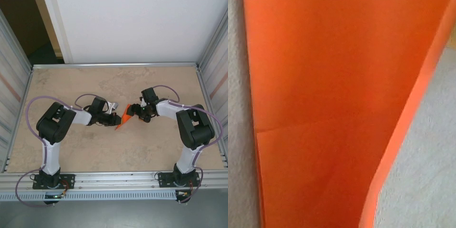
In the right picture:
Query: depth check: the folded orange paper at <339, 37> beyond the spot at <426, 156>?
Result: Nope
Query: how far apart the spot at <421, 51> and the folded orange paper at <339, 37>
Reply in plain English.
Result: Somewhere around 23 mm.
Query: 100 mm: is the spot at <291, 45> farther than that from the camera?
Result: Nope
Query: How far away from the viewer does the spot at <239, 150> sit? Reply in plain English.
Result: Looks like 80 mm.
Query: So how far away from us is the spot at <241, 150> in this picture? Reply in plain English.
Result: It's roughly 81 mm from the lens.
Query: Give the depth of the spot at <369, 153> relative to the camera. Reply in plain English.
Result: 97 mm, roughly.
